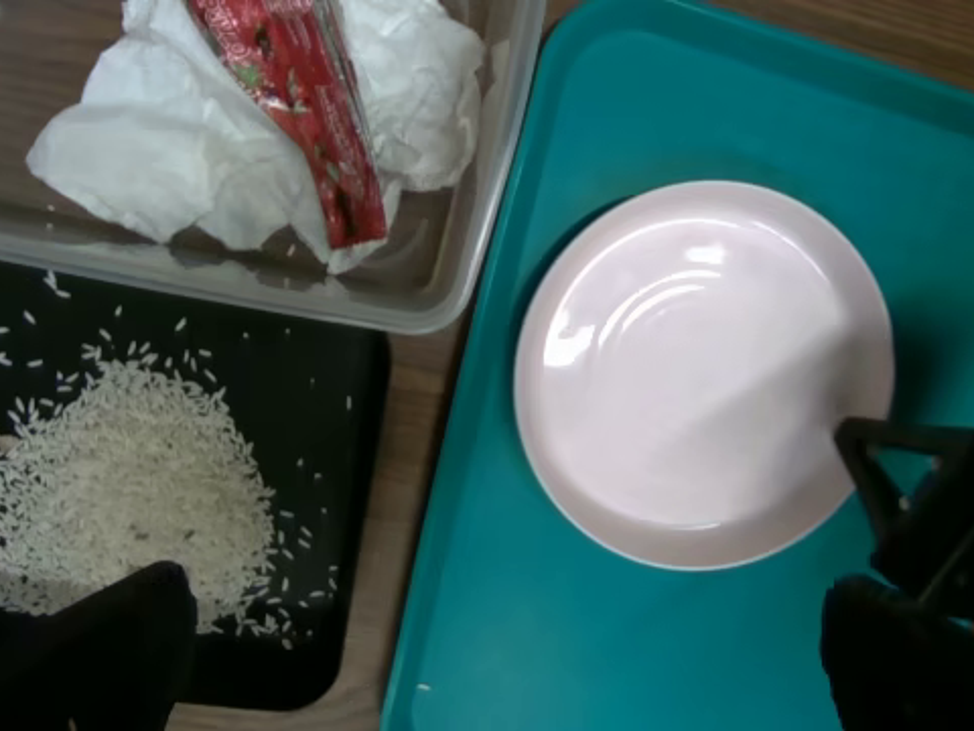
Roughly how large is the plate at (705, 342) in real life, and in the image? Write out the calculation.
Real span ≈ 19.3 cm
Edge pixels: (619, 551), (783, 195)
Span in pixels = sqrt((783 - 619)^2 + (551 - 195)^2) = 392 px
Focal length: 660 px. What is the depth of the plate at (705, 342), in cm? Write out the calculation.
Depth = focal length * real span / span in pixels = 660 * 19.3 / 392 = 32.5 cm
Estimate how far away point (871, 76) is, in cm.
31.7
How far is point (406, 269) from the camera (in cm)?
31.2
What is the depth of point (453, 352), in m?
0.320
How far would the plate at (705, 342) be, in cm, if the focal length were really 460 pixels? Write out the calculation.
Depth = focal length * real span / span in pixels = 460 * 19.3 / 392 = 22.6 cm
